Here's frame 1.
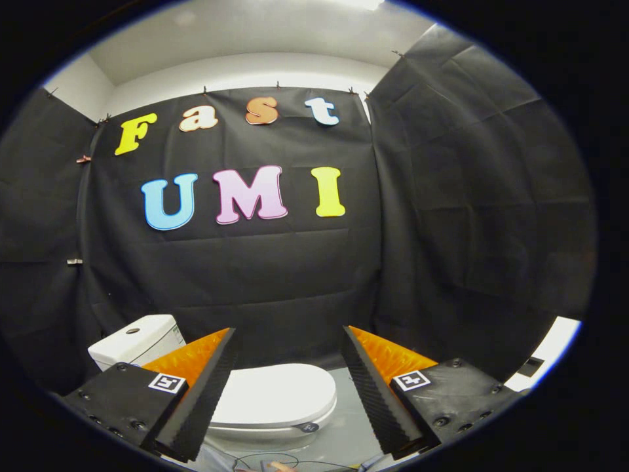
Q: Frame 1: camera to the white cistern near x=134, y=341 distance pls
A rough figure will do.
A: 306mm
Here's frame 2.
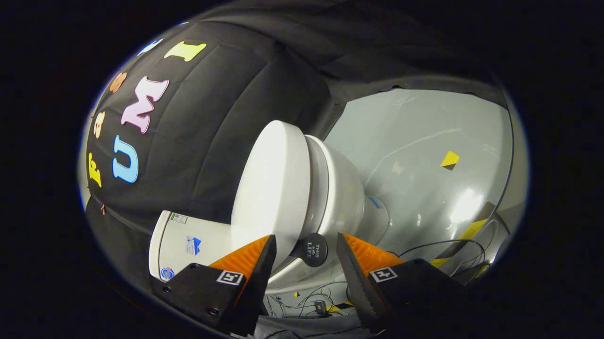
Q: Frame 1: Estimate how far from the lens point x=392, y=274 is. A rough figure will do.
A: 1002mm
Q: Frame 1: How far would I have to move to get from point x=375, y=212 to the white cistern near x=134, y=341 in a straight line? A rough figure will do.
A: 1123mm
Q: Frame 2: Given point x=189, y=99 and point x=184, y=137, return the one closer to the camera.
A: point x=189, y=99
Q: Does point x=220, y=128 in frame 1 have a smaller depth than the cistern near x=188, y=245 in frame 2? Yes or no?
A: no
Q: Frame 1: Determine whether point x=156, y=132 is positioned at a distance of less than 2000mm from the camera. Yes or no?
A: yes
